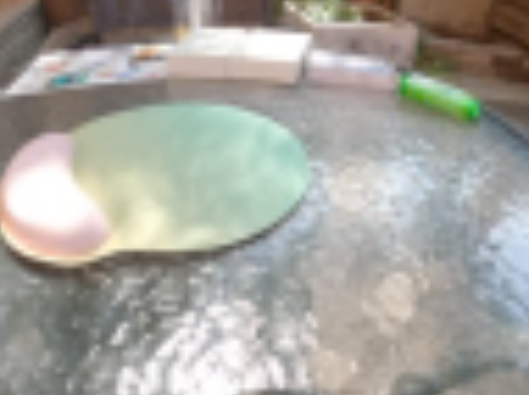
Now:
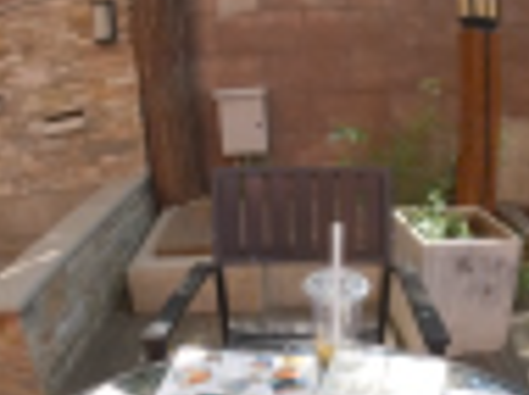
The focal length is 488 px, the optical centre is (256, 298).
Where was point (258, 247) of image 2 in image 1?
[137, 14]
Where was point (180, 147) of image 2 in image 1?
out of view
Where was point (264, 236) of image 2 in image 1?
[143, 4]
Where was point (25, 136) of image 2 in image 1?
out of view
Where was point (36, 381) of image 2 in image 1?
out of view
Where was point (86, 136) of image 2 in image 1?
out of view
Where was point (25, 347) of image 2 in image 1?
out of view
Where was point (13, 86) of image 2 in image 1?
out of view
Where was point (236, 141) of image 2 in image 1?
out of view
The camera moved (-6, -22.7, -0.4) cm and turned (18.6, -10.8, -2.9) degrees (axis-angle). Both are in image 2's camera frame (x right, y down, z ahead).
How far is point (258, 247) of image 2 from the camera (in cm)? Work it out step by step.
In image 1: (137, 14)
Lens distortion: too large to triangulate
Depth by eye ≈ 133.9 cm
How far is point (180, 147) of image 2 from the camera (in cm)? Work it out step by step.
In image 1: out of view, so can't triangulate
Depth by eye ≈ 312.1 cm
